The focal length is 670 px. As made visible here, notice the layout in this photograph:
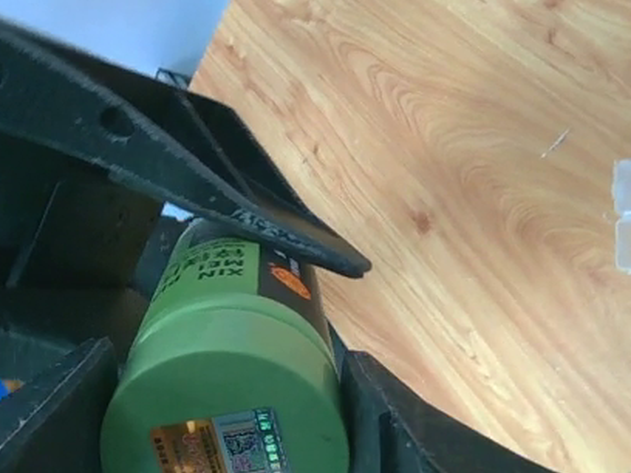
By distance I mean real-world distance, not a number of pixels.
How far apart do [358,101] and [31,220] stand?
1.242ft

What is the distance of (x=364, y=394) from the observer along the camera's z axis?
4.56 inches

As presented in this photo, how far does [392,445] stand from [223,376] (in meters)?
0.040

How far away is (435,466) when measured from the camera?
0.258ft

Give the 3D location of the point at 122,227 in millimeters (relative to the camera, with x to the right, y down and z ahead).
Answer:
(-65, -3, 218)

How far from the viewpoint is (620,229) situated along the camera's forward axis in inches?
14.15

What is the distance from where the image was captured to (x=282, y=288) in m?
0.155

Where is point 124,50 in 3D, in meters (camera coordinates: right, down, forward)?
(-0.214, -0.207, 0.736)

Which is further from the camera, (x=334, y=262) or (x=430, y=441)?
(x=334, y=262)

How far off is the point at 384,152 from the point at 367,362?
1.302ft

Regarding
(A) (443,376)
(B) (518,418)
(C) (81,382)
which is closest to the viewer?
(C) (81,382)

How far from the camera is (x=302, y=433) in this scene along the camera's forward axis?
12.6 cm

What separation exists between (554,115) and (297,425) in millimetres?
343

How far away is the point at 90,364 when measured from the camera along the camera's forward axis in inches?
4.85

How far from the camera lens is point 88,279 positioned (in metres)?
0.217

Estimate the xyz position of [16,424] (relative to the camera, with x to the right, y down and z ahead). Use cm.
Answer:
(-4.3, 2.7, 9.1)

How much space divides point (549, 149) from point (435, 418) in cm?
34.9

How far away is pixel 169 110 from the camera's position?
20.1 centimetres

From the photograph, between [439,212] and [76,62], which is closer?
[76,62]

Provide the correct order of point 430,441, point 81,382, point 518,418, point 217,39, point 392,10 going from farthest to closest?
point 217,39 > point 392,10 > point 518,418 > point 81,382 > point 430,441

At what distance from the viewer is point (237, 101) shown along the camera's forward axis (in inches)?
25.89

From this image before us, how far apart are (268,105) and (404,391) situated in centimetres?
53.3

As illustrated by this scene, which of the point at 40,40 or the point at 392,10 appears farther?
the point at 392,10
